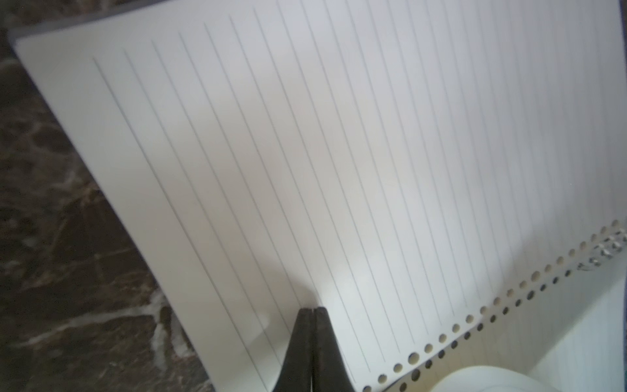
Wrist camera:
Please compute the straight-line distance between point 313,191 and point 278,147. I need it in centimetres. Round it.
2cm
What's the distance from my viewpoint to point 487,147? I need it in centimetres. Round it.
11cm
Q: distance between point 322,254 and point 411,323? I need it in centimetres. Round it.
6cm
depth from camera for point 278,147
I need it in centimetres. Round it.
9cm
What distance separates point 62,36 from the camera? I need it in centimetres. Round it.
7cm
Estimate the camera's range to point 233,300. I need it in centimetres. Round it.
9cm
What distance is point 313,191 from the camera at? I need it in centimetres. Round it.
9cm
